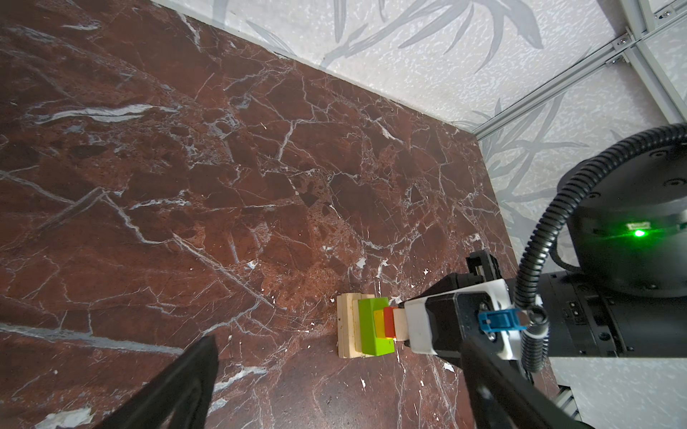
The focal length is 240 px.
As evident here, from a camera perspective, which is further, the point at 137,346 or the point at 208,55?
the point at 208,55

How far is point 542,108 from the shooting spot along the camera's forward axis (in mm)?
705

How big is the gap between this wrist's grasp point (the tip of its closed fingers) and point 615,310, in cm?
18.6

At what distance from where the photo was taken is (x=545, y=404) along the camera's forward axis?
0.06 m

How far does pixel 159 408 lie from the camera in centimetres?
6.6

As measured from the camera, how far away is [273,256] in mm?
326

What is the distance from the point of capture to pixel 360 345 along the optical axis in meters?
0.31

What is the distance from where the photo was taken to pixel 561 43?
57.9 cm

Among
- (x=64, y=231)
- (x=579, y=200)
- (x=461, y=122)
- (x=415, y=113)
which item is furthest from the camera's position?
(x=461, y=122)

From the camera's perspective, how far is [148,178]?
277 mm

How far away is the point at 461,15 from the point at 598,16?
1.093ft

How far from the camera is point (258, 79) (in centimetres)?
40.2

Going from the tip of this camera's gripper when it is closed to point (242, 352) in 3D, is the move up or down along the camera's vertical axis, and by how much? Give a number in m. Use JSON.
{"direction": "down", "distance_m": 0.097}

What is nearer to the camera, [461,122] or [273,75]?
[273,75]

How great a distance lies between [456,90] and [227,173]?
633 millimetres

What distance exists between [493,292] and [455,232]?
1.522 ft

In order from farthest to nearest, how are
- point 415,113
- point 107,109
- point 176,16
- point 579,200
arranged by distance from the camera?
point 415,113 → point 176,16 → point 107,109 → point 579,200

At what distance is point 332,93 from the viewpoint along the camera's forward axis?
49.0 centimetres

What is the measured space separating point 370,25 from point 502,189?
62.9cm

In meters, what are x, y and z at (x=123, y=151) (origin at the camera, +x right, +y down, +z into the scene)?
(-0.248, -0.066, 0.272)

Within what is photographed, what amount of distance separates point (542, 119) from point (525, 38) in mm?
257

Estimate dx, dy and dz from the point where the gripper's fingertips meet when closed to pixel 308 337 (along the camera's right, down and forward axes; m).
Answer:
(-0.043, 0.102, 0.224)

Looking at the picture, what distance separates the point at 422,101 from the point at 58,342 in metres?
0.77

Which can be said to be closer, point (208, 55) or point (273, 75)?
point (208, 55)

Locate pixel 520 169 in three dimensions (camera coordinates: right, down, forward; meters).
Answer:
(0.555, -0.129, 0.748)

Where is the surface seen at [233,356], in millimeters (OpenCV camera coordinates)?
(-121, 149, 268)

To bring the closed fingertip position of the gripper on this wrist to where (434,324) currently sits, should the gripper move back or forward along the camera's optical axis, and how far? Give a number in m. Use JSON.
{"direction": "forward", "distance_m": 0.051}
